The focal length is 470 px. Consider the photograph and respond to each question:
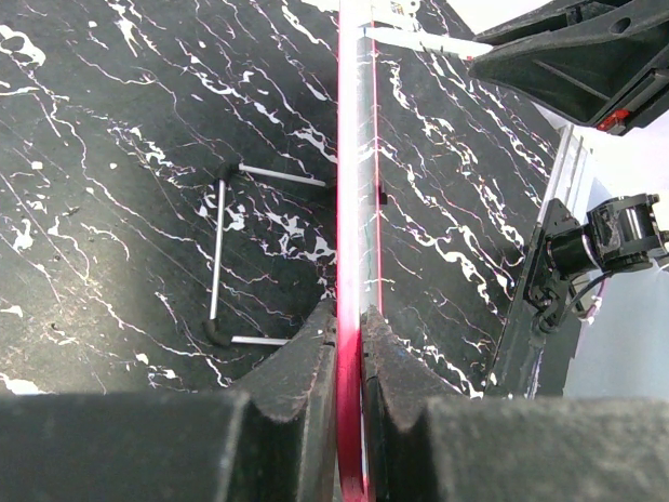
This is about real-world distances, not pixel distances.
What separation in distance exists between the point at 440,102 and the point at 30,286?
503 mm

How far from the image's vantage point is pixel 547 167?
28.09 inches

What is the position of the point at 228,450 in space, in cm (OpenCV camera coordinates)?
(-0.7, 1.3, 3.2)

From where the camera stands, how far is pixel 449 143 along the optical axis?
1.950 feet

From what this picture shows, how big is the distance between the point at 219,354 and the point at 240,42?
0.298 m

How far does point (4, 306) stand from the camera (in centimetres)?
29.8

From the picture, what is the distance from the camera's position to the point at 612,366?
65.1cm

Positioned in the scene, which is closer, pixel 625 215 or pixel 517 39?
pixel 517 39

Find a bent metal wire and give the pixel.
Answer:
(218, 250)

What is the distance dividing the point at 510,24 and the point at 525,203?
1.409ft

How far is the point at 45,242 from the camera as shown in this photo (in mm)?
320

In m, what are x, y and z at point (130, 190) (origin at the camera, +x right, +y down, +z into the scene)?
(-0.154, -0.045, 0.360)

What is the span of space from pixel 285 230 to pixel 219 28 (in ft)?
0.676

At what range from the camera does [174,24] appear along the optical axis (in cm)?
42.4

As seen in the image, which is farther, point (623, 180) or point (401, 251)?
point (623, 180)

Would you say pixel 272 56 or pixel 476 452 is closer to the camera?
pixel 476 452

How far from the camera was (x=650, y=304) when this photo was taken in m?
0.771

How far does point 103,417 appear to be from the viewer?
1.26 inches
